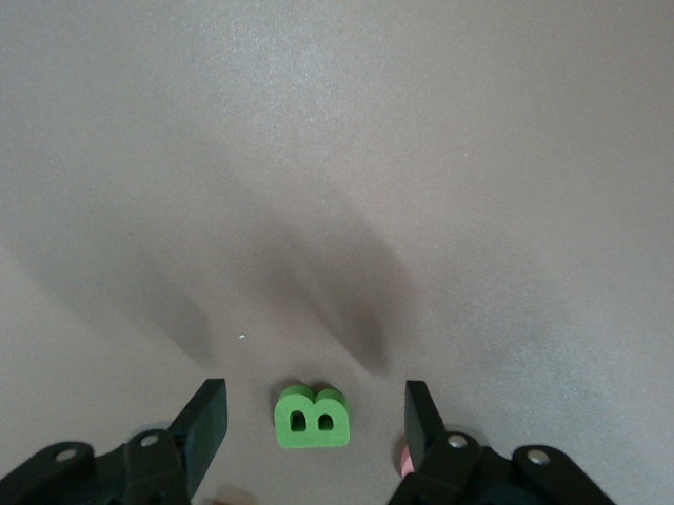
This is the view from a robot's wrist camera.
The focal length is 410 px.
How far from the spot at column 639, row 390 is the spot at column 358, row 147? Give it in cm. 15.6 centimetres.
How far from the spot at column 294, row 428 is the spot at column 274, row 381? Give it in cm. 2.2 centimetres.
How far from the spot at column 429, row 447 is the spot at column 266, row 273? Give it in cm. 9.2 centimetres.
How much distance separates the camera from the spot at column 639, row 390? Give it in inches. 6.7 inches.
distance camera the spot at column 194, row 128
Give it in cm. 16.4 centimetres.
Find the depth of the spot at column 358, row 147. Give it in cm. 16.2 centimetres.
